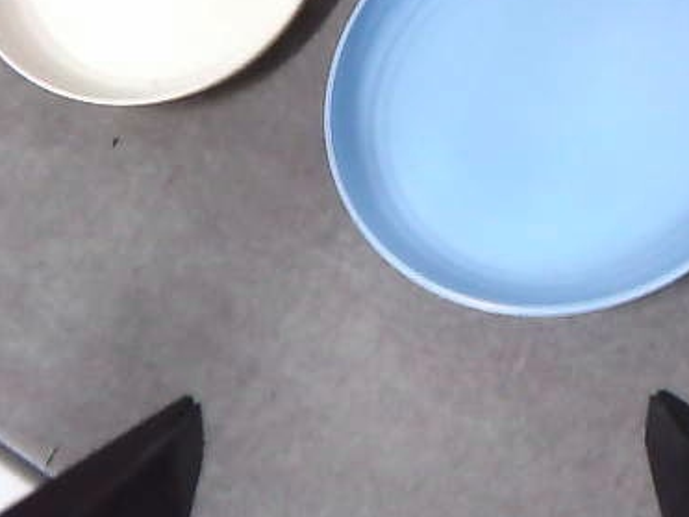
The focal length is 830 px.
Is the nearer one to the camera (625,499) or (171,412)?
(171,412)

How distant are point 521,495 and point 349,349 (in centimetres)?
9.7

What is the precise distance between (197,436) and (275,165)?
297 millimetres

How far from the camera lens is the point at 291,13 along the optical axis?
0.421 meters

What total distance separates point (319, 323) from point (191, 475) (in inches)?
10.25

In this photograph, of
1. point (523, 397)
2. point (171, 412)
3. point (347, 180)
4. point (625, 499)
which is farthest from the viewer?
point (347, 180)

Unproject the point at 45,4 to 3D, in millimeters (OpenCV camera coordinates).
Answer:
(-167, -143, 484)

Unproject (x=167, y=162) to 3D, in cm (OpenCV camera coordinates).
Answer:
(-9.0, -5.0, 43.8)

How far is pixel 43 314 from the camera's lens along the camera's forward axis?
1.443 feet

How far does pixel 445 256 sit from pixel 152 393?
0.505 ft

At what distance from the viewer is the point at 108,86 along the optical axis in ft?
1.459

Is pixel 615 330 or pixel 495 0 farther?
pixel 495 0

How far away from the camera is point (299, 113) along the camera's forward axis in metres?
0.416

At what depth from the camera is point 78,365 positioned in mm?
423

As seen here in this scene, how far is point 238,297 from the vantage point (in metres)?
0.401

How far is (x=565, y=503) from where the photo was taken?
32.1cm

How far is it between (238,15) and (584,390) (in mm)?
261

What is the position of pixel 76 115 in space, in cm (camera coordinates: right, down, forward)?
(-14.5, -7.8, 47.1)

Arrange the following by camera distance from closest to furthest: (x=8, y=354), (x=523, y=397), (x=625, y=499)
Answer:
(x=625, y=499) → (x=523, y=397) → (x=8, y=354)

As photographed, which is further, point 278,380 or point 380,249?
point 278,380

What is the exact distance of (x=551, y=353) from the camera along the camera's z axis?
33.9cm

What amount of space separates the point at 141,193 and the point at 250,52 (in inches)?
3.60

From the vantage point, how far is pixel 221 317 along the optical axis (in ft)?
1.315
